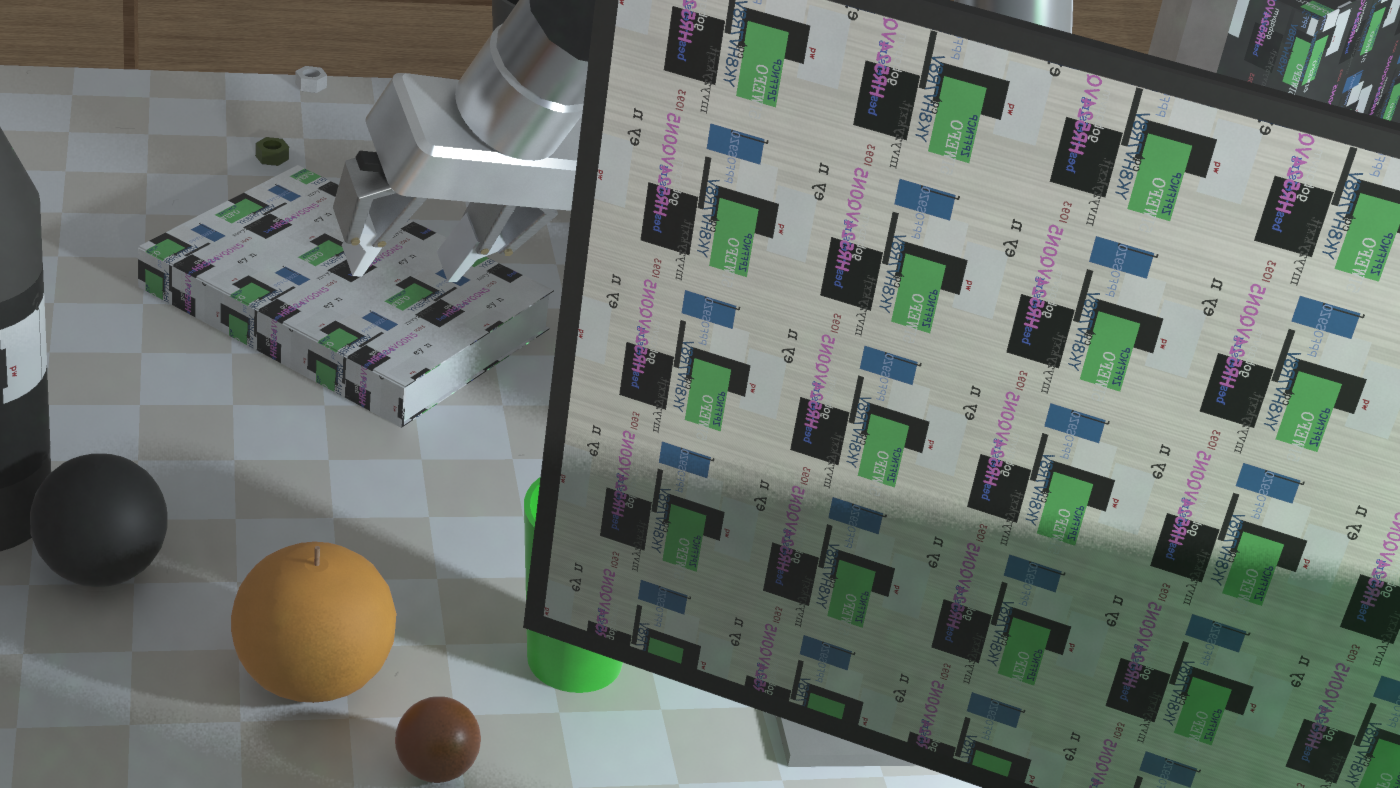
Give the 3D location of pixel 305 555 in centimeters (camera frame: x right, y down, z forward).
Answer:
(-18.7, 7.6, 106.9)

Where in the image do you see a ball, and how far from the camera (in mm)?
(98,520), 1097 mm

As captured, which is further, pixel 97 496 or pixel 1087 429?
pixel 97 496

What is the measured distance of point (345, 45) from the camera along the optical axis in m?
3.124

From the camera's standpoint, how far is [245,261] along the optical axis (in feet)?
4.414

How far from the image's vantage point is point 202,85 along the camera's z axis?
1571 mm

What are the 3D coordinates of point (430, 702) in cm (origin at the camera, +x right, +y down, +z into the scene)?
(-12.5, 14.3, 104.6)

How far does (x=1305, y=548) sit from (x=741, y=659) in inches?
9.69

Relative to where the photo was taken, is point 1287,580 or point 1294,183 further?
point 1287,580

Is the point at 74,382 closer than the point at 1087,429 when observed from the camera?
No

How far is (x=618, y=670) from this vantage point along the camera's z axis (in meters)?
1.130

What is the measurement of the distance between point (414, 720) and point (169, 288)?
1.358ft

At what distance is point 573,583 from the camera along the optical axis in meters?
0.967

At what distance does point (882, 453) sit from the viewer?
34.53 inches

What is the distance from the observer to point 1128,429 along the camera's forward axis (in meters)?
0.834

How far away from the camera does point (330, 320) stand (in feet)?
4.287

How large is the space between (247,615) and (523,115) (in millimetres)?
268

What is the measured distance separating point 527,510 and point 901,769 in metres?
0.224
